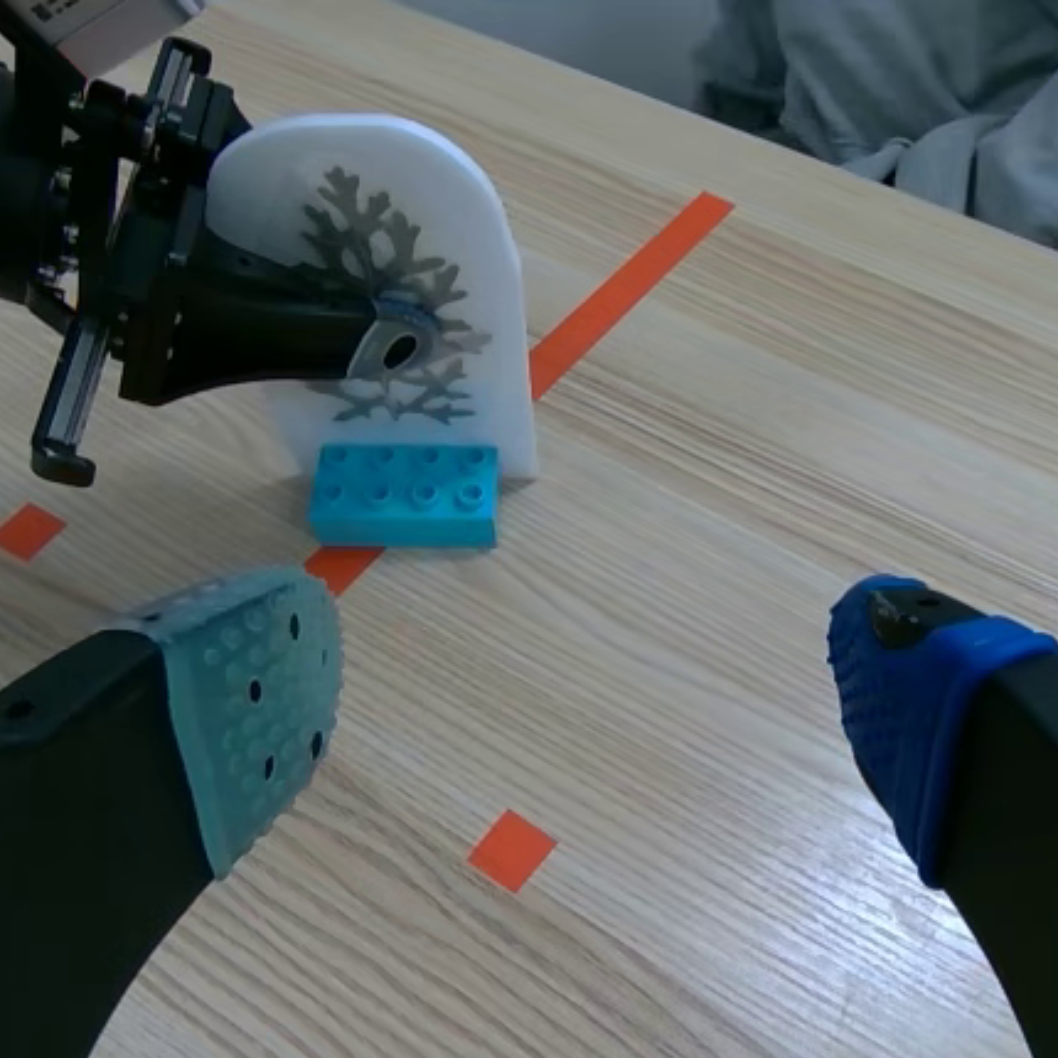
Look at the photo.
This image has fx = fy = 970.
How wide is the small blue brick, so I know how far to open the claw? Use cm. 3.8 centimeters.
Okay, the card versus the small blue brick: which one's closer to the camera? The card.
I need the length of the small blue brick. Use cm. 6.6 centimeters.
